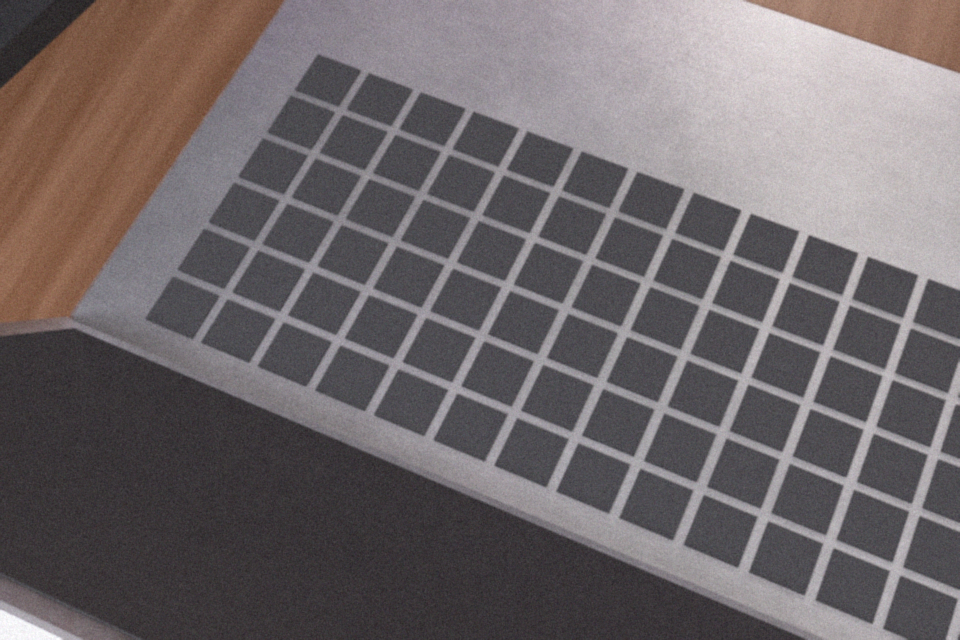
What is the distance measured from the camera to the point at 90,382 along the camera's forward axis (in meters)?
0.371

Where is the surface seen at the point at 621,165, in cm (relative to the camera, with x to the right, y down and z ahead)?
(4.5, -4.9, 46.2)

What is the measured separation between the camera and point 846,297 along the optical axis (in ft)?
1.439

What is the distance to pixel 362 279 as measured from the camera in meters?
0.439

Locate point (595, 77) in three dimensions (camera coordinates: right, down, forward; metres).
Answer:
(0.038, -0.080, 0.479)

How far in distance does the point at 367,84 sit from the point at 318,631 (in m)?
0.251

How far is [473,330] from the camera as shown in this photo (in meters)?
0.432

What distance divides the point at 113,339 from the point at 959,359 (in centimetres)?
25.0

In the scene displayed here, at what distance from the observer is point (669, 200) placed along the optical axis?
0.454 m

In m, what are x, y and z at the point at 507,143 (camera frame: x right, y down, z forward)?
(0.009, -0.057, 0.465)

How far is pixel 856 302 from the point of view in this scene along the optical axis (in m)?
0.438

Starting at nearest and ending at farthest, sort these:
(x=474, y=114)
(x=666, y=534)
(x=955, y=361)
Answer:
(x=666, y=534)
(x=955, y=361)
(x=474, y=114)

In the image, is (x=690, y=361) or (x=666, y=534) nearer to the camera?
(x=666, y=534)

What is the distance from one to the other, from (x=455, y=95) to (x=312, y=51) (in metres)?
0.051

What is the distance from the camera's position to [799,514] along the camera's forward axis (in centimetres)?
40.3

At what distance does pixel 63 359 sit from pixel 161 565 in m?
0.131

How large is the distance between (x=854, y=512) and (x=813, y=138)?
129 mm

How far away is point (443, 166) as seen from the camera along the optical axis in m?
0.460

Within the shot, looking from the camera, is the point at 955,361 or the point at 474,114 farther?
the point at 474,114

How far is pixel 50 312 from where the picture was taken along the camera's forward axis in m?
0.448

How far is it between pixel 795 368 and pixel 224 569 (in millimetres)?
207

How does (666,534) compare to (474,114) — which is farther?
(474,114)

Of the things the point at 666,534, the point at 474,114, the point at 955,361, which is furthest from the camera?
the point at 474,114
